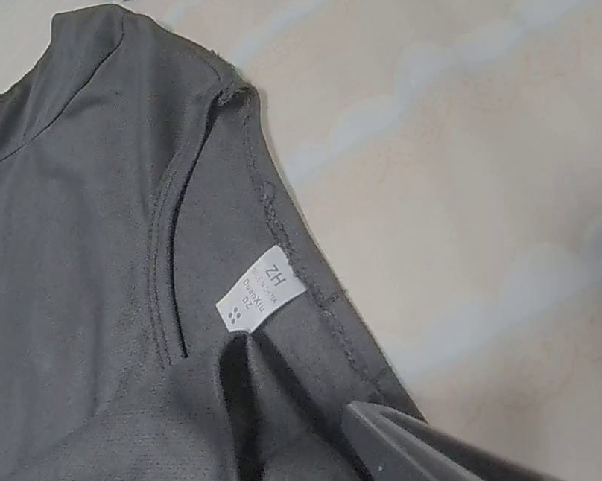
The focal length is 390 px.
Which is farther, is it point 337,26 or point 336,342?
point 337,26

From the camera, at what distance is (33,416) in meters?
0.155

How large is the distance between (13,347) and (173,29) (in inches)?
8.76

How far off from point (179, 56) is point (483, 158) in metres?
0.152

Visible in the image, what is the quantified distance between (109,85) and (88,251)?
114 millimetres

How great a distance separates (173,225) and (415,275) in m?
0.098

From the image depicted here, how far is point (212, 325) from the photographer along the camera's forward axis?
0.137 m

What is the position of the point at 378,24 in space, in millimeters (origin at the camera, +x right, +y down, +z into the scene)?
(37, -87, 153)

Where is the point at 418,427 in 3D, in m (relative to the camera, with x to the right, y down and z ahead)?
(0.028, 0.041, 0.085)

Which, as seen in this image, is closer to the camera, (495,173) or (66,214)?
(495,173)

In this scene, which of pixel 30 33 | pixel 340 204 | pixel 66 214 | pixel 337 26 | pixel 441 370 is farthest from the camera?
pixel 30 33

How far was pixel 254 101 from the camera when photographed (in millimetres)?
162

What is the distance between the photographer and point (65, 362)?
15.9 cm

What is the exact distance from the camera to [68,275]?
0.177 m

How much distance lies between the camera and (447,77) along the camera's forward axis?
13.5 cm

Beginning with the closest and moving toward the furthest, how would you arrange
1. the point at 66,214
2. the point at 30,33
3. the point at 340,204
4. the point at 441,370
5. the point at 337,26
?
the point at 441,370, the point at 340,204, the point at 337,26, the point at 66,214, the point at 30,33

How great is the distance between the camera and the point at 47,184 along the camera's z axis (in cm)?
21.2

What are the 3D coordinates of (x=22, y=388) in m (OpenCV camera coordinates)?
(-0.144, 0.085, 0.165)

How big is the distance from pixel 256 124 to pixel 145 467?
5.37 inches

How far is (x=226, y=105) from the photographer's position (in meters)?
0.166

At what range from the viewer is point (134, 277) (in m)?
0.158

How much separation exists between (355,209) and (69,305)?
0.476 ft

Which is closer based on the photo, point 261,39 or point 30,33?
point 261,39
